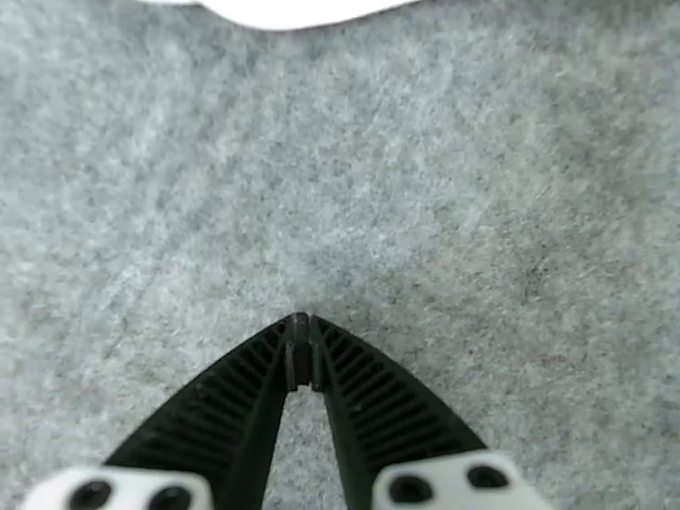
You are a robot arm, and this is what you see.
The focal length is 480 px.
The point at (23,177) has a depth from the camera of 4.5 inches.
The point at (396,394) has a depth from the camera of 3.8 inches.
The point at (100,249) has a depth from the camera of 4.7 inches.
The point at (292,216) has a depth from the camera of 4.7 inches.
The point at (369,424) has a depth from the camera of 3.5 inches.
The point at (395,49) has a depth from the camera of 4.3 inches.
